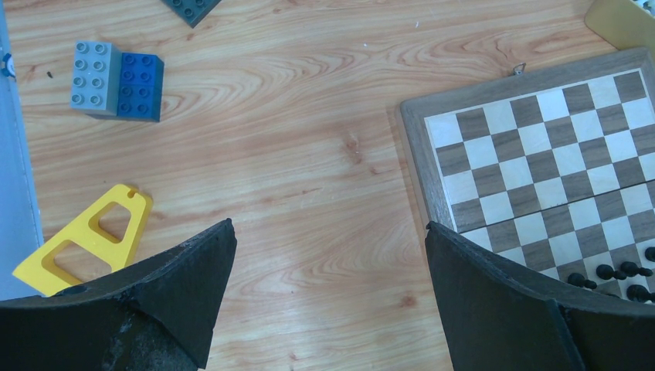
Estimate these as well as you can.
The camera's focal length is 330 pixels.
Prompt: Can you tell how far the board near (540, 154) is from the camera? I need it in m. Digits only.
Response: 0.345

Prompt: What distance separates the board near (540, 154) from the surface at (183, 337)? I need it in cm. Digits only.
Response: 36.8

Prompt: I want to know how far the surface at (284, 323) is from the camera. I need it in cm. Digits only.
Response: 33.9

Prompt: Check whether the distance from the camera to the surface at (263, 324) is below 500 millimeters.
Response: Yep.

